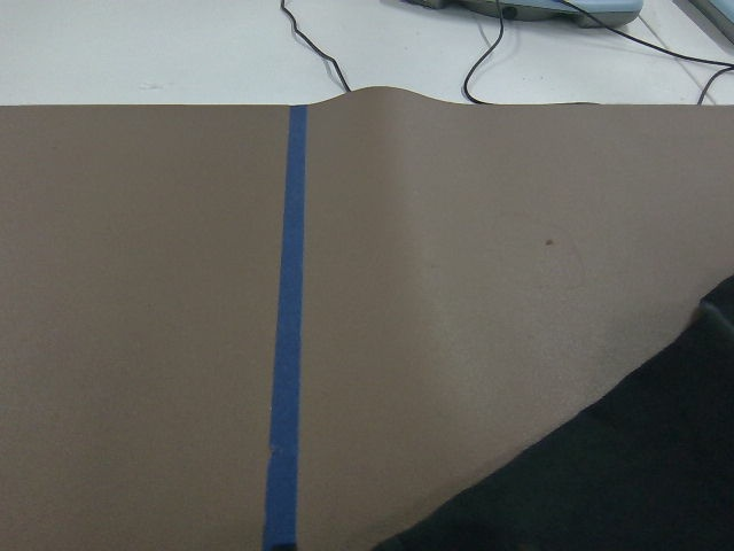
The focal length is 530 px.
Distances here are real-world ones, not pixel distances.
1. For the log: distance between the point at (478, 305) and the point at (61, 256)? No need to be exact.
19 cm
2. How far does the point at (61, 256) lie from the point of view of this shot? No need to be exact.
24 cm
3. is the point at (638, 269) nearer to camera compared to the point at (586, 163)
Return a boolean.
True
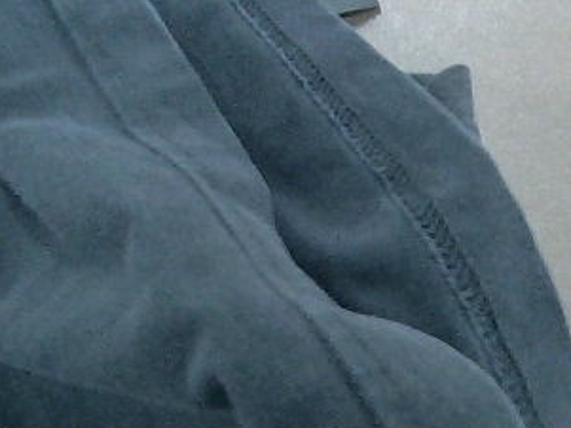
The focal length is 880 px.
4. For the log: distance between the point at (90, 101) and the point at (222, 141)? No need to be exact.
3 cm
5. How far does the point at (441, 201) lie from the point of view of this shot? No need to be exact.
19 cm
